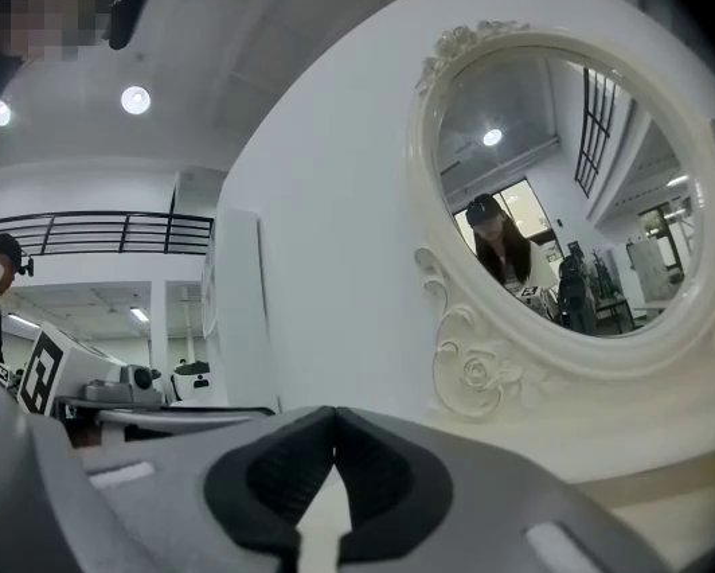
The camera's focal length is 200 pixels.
[INFO] camera depth of the surface at (206, 386): 1.7 metres
[INFO] camera-nearest of the surface at (176, 176) and the surface at (264, 221): the surface at (264, 221)
[INFO] depth reading for the surface at (401, 254): 0.5 metres
[INFO] distant one of the surface at (233, 214), the surface at (167, 218): the surface at (167, 218)
[INFO] the surface at (194, 314) z distance from camera: 3.8 metres
